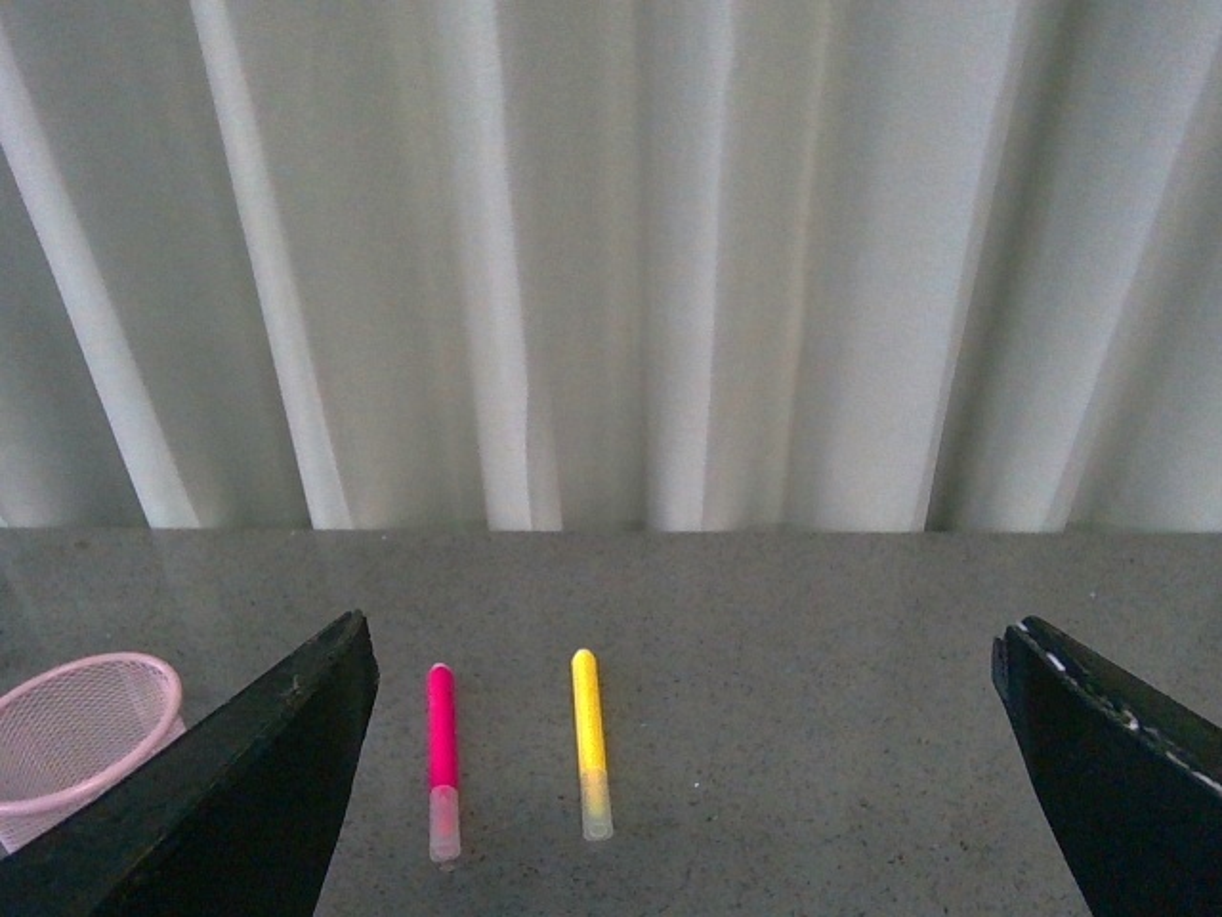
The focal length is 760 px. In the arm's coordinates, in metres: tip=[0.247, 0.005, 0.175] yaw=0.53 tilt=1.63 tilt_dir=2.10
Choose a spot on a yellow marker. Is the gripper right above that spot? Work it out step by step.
Yellow marker: at (587, 711)
Where the gripper would land: below the picture
Offset right in the picture: about -0.033 m
Offset up in the picture: about 0.266 m
Picture right, in the arm's axes = (cos(yaw), sin(yaw)) = (cos(0.53), sin(0.53)) = (0.863, 0.506)
Picture up, in the arm's axes = (-sin(yaw), cos(yaw)) = (-0.506, 0.863)
Move = offset right * picture right + offset up * picture up = -0.033 * (0.863, 0.506) + 0.266 * (-0.506, 0.863) = (-0.163, 0.213) m
Target = tip + move = (0.247, 0.005) + (-0.163, 0.213) = (0.084, 0.218) m
Distance to move = sqrt((-0.163)^2 + 0.213^2) = 0.268 m
Lined up (within 0.02 m)? 0.268 >= 0.02, so no
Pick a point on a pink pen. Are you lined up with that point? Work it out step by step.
Pink pen: at (443, 734)
Where the gripper would land: below the picture
Offset right in the picture: about -0.117 m
Offset up in the picture: about 0.249 m
Picture right, in the arm's axes = (cos(yaw), sin(yaw)) = (cos(0.53), sin(0.53)) = (0.863, 0.506)
Picture up, in the arm's axes = (-sin(yaw), cos(yaw)) = (-0.506, 0.863)
Move = offset right * picture right + offset up * picture up = -0.117 * (0.863, 0.506) + 0.249 * (-0.506, 0.863) = (-0.227, 0.156) m
Target = tip + move = (0.247, 0.005) + (-0.227, 0.156) = (0.020, 0.161) m
Distance to move = sqrt((-0.227)^2 + 0.156^2) = 0.275 m
Lined up (within 0.02 m)? 0.275 >= 0.02, so no
